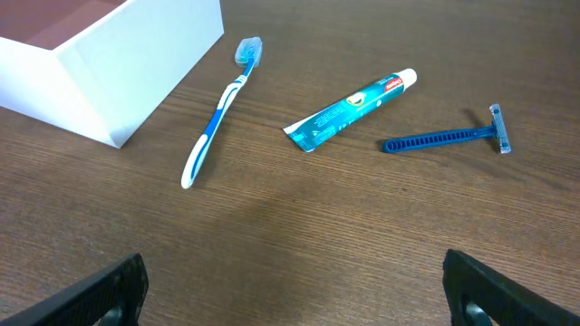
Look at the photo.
I'm trying to aim at the blue toothbrush at pixel (248, 52) — tell me the sideways and up/down shift. In centimeters, please. Round it. You point straight at the blue toothbrush at pixel (248, 52) after moving 4 cm to the left and 5 cm up.
Estimate the straight-line distance from the gripper tips to the blue razor at pixel (441, 139). In centimeters, please. Round it. The blue razor at pixel (441, 139) sits 22 cm from the gripper's fingertips.
Which way must you shift to be aligned with the toothpaste tube at pixel (311, 131): left or right? Relative to the end effector, the toothpaste tube at pixel (311, 131) falls on the right.
